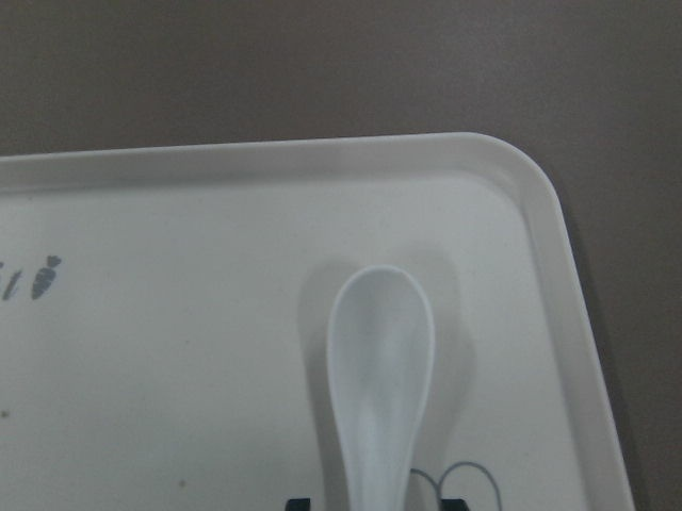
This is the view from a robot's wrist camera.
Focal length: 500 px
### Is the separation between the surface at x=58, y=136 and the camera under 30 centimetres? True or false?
true

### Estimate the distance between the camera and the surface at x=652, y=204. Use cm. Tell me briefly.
Close to 20 centimetres.

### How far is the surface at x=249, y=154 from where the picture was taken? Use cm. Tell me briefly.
Somewhere near 19 centimetres.

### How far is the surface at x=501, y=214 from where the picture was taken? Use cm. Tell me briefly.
About 20 centimetres from the camera.

